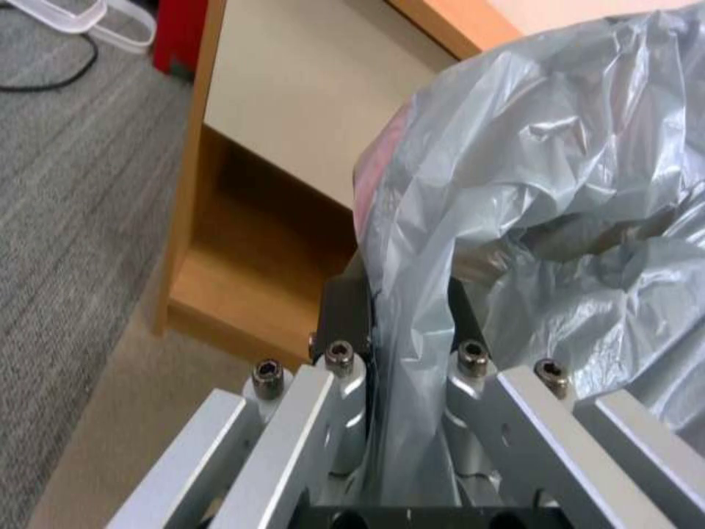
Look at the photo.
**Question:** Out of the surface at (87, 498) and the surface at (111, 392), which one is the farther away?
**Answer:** I think the surface at (111, 392).

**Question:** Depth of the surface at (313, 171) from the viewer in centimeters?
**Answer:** Somewhere near 35.3cm.

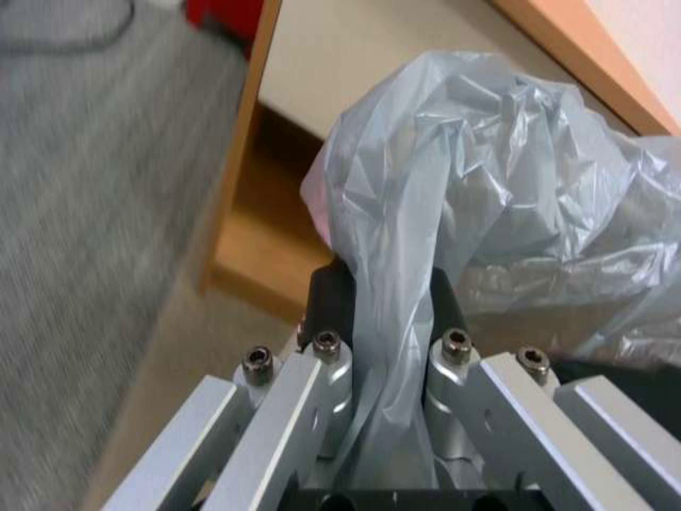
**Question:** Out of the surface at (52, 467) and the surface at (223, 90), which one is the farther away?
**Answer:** I think the surface at (223, 90).

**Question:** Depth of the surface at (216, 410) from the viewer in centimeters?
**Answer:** Somewhere near 7.7cm.

